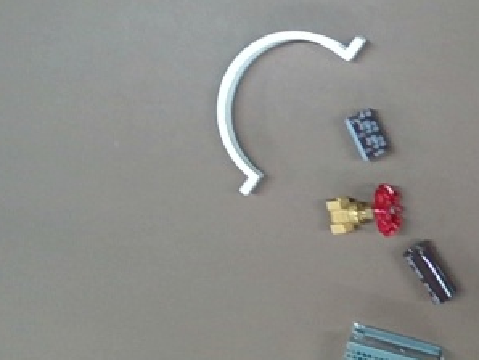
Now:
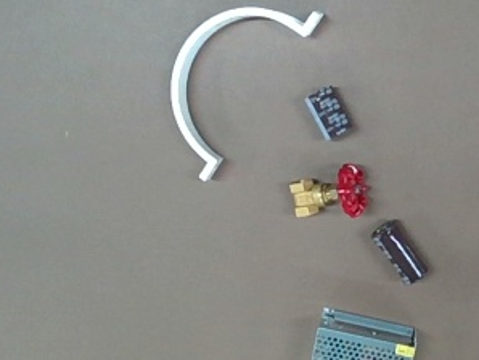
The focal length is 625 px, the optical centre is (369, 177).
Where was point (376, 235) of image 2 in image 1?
[408, 254]
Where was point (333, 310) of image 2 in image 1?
[363, 326]
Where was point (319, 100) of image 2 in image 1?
[358, 122]
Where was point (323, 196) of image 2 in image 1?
[359, 215]
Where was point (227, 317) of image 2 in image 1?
[260, 327]
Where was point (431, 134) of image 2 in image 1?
[466, 158]
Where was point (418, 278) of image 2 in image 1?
[448, 299]
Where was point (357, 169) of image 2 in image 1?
[393, 190]
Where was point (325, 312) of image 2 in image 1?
[355, 327]
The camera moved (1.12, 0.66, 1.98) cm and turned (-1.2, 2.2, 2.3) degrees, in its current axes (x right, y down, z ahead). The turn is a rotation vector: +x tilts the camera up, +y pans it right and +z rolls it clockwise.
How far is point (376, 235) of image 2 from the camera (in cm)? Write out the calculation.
In image 1: (408, 254)
Lens distortion: small
With the camera's turn undone = (408, 254) rotated by (1.2, -2.2, -2.3) degrees = (387, 239)
Disparity in x = 387 - 376 = 11 px
Pixels from centre = 387 - 369 = 18 px
Depth = (focal length * move right - pixels from centre * move ahead) / disparity = (625 * 1.12 - 18 * 1.98) / 11 = (700 - 35.64) / 11 = 664.36 / 11 = 60.4 cm
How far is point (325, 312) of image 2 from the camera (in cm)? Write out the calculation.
In image 1: (355, 327)
Lens distortion: small
With the camera's turn undone = (355, 327) rotated by (1.2, -2.2, -2.3) degrees = (337, 314)
Disparity in x = 337 - 325 = 12 px
Pixels from centre = 337 - 369 = -32 px
Depth = (focal length * move right - pixels from centre * move ahead) / disparity = (625 * 1.12 - (-32) * 1.98) / 12 = (700 - (-63.36)) / 12 = 763.36 / 12 = 63.6 cm
